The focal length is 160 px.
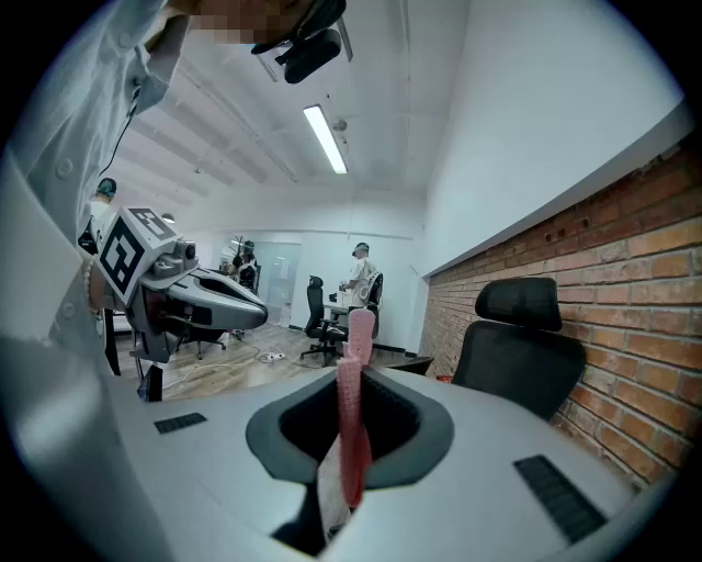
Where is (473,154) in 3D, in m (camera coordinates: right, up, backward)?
(0.872, 0.926, -0.861)

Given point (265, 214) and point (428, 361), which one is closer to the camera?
point (428, 361)

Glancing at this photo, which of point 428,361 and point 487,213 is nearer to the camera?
point 487,213

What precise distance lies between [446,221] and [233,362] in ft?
9.838

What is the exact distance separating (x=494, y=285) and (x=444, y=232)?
4.204 feet

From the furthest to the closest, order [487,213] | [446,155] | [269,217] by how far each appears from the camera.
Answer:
[269,217]
[446,155]
[487,213]

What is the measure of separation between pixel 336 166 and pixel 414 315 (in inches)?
115.23

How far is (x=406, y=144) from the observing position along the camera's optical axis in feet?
6.822

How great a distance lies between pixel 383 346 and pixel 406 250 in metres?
1.904

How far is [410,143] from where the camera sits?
2025 millimetres

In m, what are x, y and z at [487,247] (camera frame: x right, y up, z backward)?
(0.857, 0.220, -0.872)

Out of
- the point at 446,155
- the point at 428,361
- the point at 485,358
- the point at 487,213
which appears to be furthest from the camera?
the point at 446,155

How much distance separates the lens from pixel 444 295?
6.045 feet

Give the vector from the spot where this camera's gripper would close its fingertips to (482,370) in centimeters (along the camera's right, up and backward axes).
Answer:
(55.1, -32.0, -43.7)

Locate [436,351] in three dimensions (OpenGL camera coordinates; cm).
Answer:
(99.7, -83.6, -178.0)

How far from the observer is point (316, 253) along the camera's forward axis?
3.589 meters

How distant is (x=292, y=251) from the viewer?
378.5 cm

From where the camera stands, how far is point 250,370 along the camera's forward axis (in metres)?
1.631

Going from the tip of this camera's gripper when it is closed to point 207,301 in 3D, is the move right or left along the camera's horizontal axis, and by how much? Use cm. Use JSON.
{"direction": "left", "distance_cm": 13.2}

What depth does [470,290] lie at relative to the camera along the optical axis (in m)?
1.192

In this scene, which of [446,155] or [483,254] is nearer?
[483,254]

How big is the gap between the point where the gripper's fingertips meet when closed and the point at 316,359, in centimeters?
246.5

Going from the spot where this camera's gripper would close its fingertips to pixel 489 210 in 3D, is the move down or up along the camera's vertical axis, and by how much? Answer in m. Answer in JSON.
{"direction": "up", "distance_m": 0.453}

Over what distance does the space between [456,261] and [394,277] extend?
5.668ft

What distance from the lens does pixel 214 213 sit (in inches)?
170.28

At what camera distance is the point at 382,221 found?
323.1 centimetres

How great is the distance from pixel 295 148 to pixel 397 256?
290.6cm
